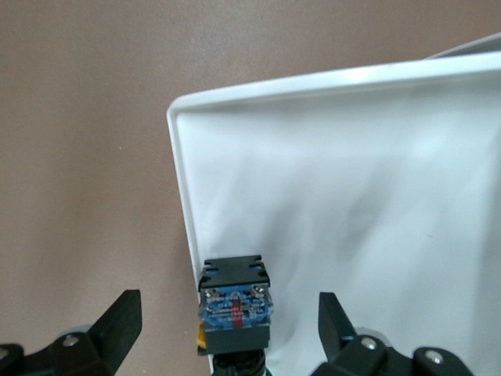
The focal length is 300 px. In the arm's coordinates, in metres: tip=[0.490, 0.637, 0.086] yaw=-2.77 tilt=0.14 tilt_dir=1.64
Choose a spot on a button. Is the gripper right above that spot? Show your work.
Button: pixel (234, 302)
Spot straight below the gripper: (232, 299)
Gap right in the picture ≈ 0.002 m
Gap up in the picture ≈ 0.006 m
Picture right, in the arm's axes = (cos(yaw), sin(yaw)) = (cos(-2.77), sin(-2.77)) = (-0.932, -0.363)
Picture up, in the arm's axes = (-sin(yaw), cos(yaw)) = (0.363, -0.932)
Move = gap right · picture right + gap up · picture up = 0.002 · (-0.932, -0.363) + 0.006 · (0.363, -0.932) = (0.000, -0.006) m
Target = tip + move = (0.490, 0.637) + (0.000, -0.006) = (0.490, 0.631) m
Length of the move = √(0.000² + (-0.006)²) = 0.006 m
Lined up (within 0.02 m)? 0.006 < 0.02, so yes
